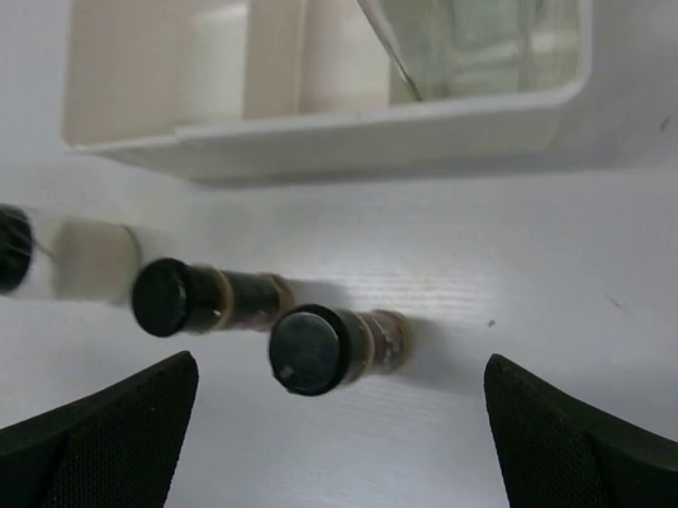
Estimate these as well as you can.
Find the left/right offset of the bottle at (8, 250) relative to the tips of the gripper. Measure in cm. Roughly 21.0 cm left.
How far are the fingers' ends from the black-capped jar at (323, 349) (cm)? 6.5 cm, roughly.
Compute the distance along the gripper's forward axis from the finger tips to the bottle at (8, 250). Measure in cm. Something like 13.5 cm.
